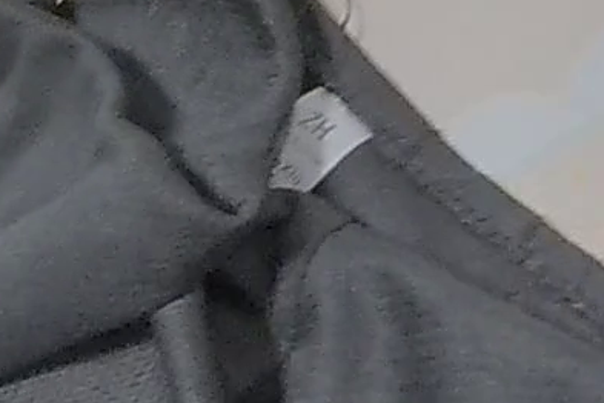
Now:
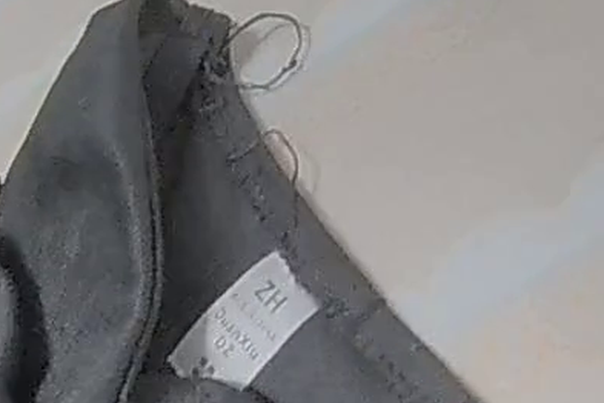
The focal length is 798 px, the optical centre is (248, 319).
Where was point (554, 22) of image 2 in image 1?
out of view
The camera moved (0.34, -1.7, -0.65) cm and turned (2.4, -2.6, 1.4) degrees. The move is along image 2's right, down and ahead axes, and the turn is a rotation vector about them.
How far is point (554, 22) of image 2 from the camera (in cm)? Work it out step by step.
In image 1: out of view, so can't triangulate
Depth ~ 15.5 cm
